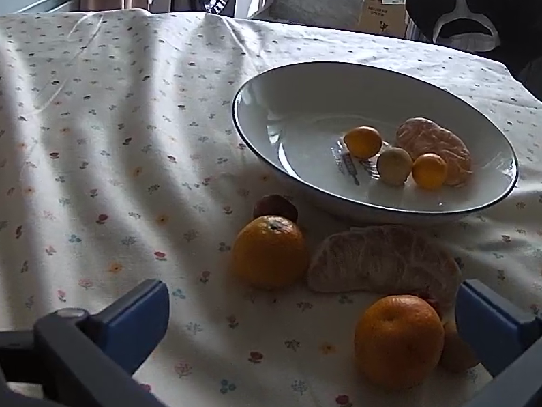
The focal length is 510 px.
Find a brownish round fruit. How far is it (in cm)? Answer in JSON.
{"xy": [272, 204], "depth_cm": 29.0}
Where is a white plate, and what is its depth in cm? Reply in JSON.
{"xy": [291, 112], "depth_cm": 39.6}
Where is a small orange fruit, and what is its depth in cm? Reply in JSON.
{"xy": [397, 334], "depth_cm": 21.2}
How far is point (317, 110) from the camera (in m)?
0.410
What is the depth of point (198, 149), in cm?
36.3
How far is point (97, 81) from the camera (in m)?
0.422
